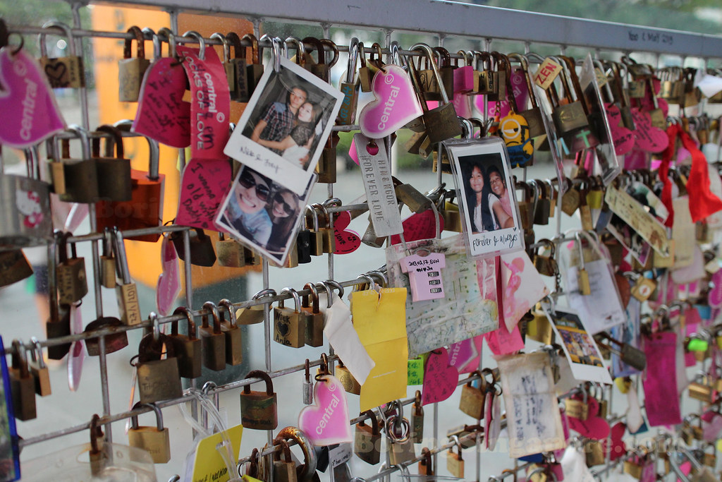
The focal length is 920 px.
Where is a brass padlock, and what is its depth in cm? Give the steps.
Location: (125, 286)
Edge pixels: (116, 228), (132, 326)
Span in pixels = sqrt((132 - 116)^2 + (326 - 228)^2) = 99 px
True span: about 6.7 cm
Depth = focal length * true span / span in pixels = 920 * 6.7 / 99 = 62.3 cm
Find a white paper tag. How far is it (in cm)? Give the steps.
Location: (378, 187)
Edge pixels: (362, 133), (390, 235)
Span in pixels = sqrt((390 - 362)^2 + (235 - 133)^2) = 106 px
True span: about 8.5 cm
Depth = focal length * true span / span in pixels = 920 * 8.5 / 106 = 73.8 cm
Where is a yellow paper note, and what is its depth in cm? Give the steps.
Location: (383, 342)
Edge pixels: (380, 292), (386, 401)
Span in pixels = sqrt((386 - 380)^2 + (401 - 292)^2) = 109 px
True span: about 8.9 cm
Depth = focal length * true span / span in pixels = 920 * 8.9 / 109 = 75.1 cm
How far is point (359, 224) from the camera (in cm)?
77.3
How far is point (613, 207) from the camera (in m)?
0.929
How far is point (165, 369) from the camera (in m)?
0.627
